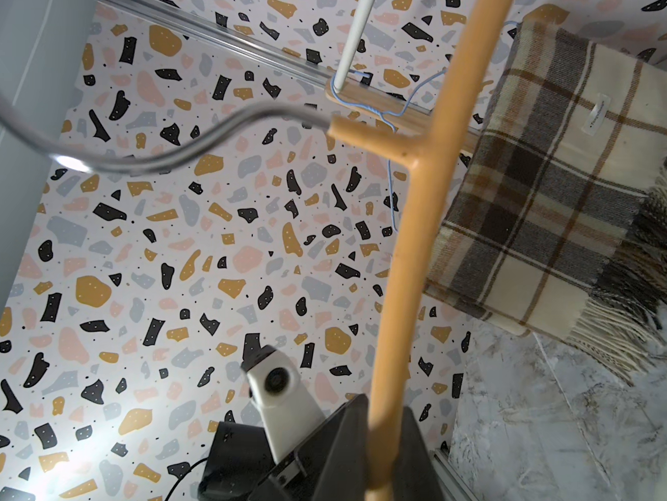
Find the depth of the point at (499, 240). Round it. Write numbers in words.
Answer: forty-four centimetres
Tell me how far into the scene the point at (238, 0) sits, measured from the camera. Round it. Write numbers in words.
Answer: sixty-five centimetres
How far are the point at (499, 240) and the point at (159, 76) from each other? Round it. Write numbers in words.
Answer: seventy-four centimetres
Is the point at (280, 337) more distant from the camera than 200 centimetres? True or false?
Answer: false
How far away from the viewer does the point at (171, 295) sit? Round it. Write numbers in words.
Answer: seventy-seven centimetres
Distance of the point at (76, 417) from the lens? Round it. Write numbers in words.
Answer: seventy-five centimetres
Compute the depth of the point at (159, 76) in camera coordinates. Round it. Write numbers in words.
Answer: seventy-six centimetres
